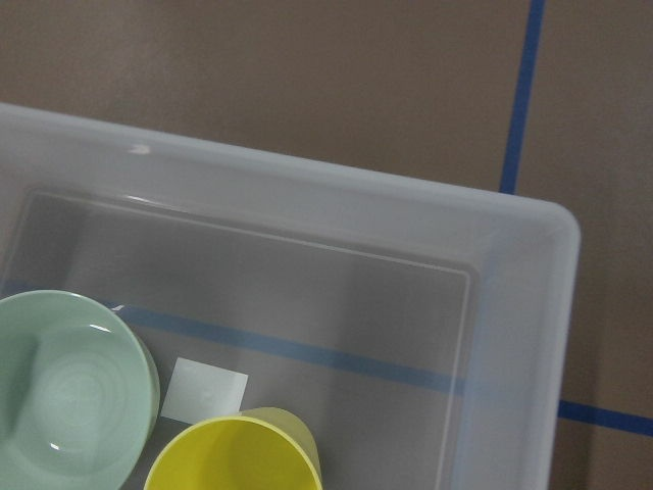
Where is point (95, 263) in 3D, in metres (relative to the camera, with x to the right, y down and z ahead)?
(-0.146, 0.010, 0.299)

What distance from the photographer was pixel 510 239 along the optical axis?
0.24m

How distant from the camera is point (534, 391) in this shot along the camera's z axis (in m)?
0.20

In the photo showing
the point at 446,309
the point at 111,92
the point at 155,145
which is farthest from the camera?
the point at 111,92

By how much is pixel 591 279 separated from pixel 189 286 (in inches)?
9.81

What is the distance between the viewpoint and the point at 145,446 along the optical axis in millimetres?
277

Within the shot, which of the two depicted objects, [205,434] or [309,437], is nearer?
[205,434]

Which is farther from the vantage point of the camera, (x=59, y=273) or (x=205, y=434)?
(x=59, y=273)

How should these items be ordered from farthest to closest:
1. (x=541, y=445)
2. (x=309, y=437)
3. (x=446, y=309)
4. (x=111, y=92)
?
(x=111, y=92) → (x=446, y=309) → (x=309, y=437) → (x=541, y=445)

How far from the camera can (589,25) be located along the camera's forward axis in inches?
12.84

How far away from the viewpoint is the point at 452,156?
0.31 m

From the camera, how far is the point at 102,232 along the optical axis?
11.92 inches

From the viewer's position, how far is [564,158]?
30.8cm

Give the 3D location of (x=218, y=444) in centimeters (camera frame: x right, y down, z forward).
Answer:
(-5.9, 10.8, 26.1)

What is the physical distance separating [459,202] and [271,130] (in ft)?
0.51

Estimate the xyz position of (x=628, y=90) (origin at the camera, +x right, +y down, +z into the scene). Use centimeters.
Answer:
(20.2, -10.6, 31.6)

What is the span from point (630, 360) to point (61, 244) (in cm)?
35.8

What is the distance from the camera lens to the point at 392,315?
0.29m

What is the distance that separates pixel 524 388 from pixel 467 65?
21.7 cm

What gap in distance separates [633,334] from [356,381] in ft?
0.56

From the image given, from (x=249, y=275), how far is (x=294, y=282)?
0.03m

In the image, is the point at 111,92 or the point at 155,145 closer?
the point at 155,145

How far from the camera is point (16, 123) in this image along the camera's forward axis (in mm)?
216
